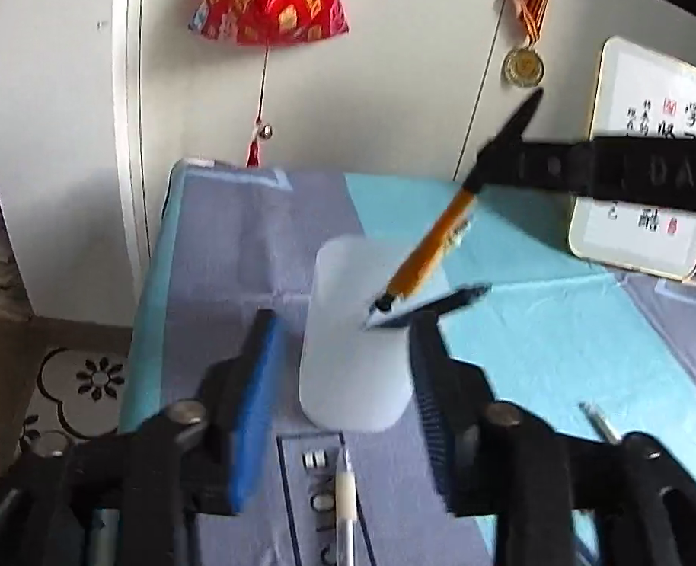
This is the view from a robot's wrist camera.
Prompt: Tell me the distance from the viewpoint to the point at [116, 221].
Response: 663 mm

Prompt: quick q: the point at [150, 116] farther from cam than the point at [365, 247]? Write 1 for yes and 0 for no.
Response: 1

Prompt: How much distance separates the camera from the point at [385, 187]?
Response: 487 mm

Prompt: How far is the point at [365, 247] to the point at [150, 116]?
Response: 526 mm

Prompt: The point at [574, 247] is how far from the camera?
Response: 441 mm

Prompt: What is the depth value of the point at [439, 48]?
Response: 609 mm

